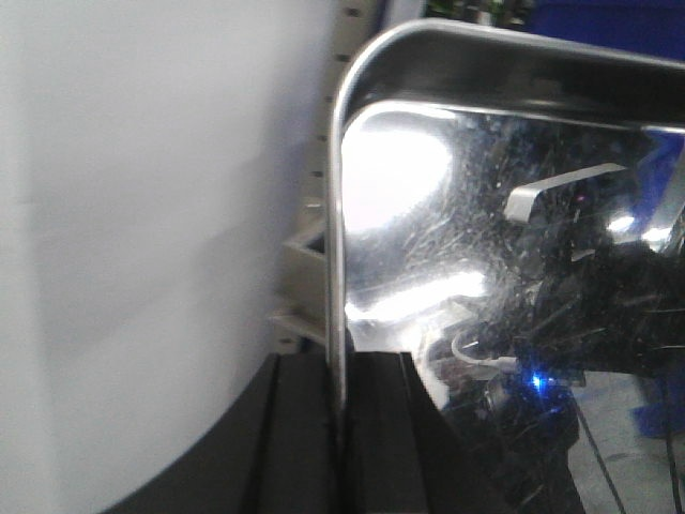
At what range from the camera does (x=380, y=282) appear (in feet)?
0.553

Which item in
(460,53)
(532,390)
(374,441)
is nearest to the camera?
(374,441)

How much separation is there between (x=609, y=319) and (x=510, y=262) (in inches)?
2.03

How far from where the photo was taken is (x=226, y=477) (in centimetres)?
7.0

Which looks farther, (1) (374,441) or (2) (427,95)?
(2) (427,95)

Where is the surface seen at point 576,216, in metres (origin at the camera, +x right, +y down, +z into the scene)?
(0.092, -0.006, 0.199)

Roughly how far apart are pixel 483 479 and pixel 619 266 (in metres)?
0.166

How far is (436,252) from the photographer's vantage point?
175 mm

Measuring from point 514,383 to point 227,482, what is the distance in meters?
0.138

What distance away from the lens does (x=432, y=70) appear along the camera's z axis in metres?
0.155

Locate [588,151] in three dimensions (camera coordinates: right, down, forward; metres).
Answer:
(0.097, -0.031, 0.201)

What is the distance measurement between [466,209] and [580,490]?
0.107 meters

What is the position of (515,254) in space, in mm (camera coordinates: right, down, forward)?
(66, 8, 189)

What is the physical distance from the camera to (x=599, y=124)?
0.201 meters

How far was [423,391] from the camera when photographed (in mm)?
94

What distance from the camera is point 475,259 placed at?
0.594 feet

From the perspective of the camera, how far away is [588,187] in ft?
0.660

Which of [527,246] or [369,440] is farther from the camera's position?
[527,246]

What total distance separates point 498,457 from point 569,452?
2.9 cm

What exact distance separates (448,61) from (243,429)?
0.114 meters

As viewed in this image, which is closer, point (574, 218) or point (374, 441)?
point (374, 441)

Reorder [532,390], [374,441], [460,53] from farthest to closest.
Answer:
[532,390] > [460,53] > [374,441]

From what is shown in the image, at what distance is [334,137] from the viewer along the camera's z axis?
126 millimetres
